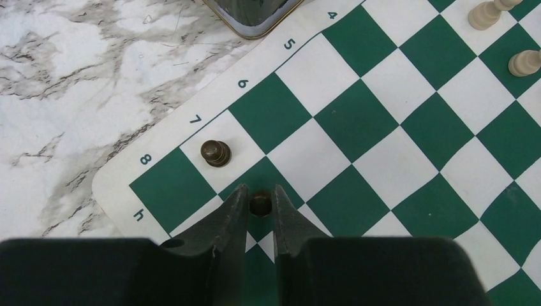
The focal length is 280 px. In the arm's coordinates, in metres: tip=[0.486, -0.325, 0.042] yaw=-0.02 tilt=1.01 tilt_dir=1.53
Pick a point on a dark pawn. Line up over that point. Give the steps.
Dark pawn: pixel (259, 202)
Where the gripper would land: (259, 191)
Offset right in the picture ≈ 0.000 m
Offset up in the picture ≈ -0.007 m
Picture right, in the arm's axes = (cos(yaw), sin(yaw)) = (cos(-0.02), sin(-0.02)) = (1.000, -0.020)
Picture up, in the arm's axes = (-sin(yaw), cos(yaw)) = (0.020, 1.000)
Move = offset right × picture right + offset up × picture up = 0.000 × (1.000, -0.020) + (-0.007) × (0.020, 1.000) = (0.000, -0.007) m
Goal = tip + move = (0.486, -0.325) + (0.000, -0.007) = (0.486, -0.332) m
Distance to move = √(0.000² + (-0.007)²) = 0.007 m
Lined up already (within 0.02 m)? 0.007 < 0.02, so yes
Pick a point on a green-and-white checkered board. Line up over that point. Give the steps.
Green-and-white checkered board: pixel (372, 113)
Where the gripper would land: (259, 191)
Offset right in the picture ≈ 0.069 m
Offset up in the picture ≈ 0.047 m
Picture right, in the arm's axes = (cos(yaw), sin(yaw)) = (cos(-0.02), sin(-0.02)) = (1.000, -0.020)
Picture up, in the arm's axes = (-sin(yaw), cos(yaw)) = (0.020, 1.000)
Move = offset right × picture right + offset up × picture up = 0.069 × (1.000, -0.020) + 0.047 × (0.020, 1.000) = (0.070, 0.046) m
Goal = tip + move = (0.486, -0.325) + (0.070, 0.046) = (0.556, -0.279) m
Distance to move = √(0.070² + 0.046²) = 0.084 m
Lined up already (within 0.02 m)? 0.084 ≥ 0.02, so no
